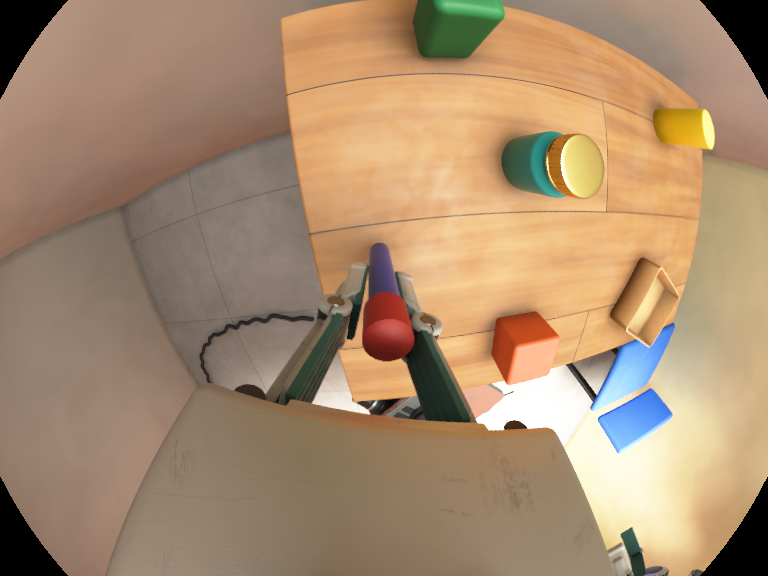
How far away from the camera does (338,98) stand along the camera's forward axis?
0.603 feet

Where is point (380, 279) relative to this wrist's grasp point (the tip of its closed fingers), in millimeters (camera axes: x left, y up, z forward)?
(-2, 9, -26)

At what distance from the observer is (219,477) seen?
0.029 metres

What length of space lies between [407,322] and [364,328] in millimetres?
18

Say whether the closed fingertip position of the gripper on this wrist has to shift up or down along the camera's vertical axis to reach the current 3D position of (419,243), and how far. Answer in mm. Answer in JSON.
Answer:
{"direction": "up", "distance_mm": 47}

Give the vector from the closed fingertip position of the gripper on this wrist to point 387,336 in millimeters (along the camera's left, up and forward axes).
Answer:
(-5, -16, -70)

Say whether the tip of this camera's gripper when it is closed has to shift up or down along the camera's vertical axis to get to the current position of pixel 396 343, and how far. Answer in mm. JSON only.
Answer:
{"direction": "down", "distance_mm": 19}

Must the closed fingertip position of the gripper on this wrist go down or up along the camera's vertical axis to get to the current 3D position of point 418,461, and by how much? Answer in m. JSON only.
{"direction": "down", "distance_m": 0.031}

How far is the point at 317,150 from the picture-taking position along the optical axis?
0.205 metres

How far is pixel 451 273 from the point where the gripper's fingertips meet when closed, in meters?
0.114

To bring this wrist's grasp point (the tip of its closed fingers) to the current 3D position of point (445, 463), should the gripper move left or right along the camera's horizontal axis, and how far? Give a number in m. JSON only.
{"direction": "right", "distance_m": 0.016}

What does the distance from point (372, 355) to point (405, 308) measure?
2.7 centimetres

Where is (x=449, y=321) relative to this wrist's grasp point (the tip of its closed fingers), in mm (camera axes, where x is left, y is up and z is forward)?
(-78, -34, 111)

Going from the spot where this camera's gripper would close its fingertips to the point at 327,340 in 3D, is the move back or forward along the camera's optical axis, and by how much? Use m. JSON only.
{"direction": "back", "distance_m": 0.074}

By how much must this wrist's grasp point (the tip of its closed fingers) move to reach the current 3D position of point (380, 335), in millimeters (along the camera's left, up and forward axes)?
(-3, -15, -70)

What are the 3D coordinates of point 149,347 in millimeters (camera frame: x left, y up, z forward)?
(1497, -380, 1131)

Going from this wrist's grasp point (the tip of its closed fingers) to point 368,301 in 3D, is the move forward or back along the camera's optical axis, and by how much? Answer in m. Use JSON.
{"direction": "back", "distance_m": 0.048}

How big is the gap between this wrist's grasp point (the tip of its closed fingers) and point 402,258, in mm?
88

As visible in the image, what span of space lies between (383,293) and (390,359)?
0.106ft

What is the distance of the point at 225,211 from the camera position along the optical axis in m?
1.022
